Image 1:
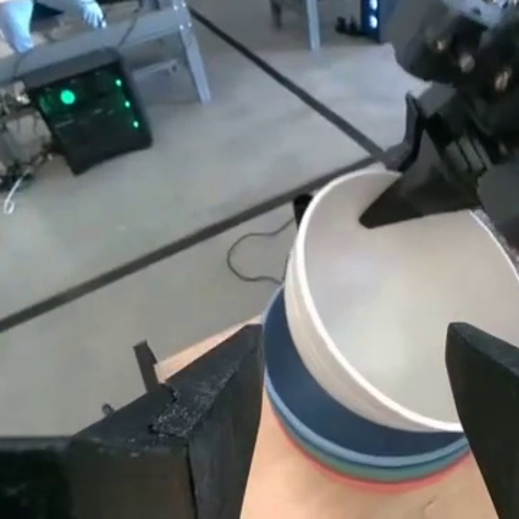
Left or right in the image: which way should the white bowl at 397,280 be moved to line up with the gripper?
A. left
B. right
A.
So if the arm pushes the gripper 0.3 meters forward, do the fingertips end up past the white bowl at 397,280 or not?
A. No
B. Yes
B.
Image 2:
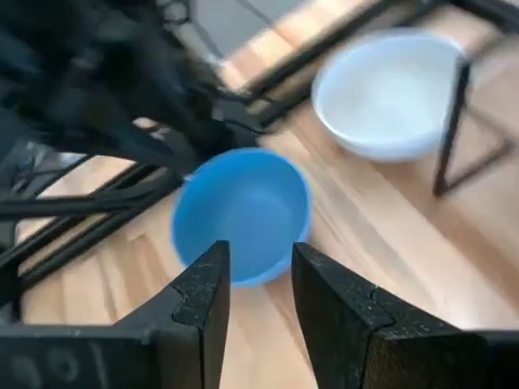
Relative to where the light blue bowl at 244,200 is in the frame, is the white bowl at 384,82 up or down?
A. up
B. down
A.
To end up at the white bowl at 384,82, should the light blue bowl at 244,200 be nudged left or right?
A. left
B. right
B.
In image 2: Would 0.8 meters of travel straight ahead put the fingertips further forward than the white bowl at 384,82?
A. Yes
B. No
A.
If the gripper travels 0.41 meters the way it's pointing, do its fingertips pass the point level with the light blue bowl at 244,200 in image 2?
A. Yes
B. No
A.
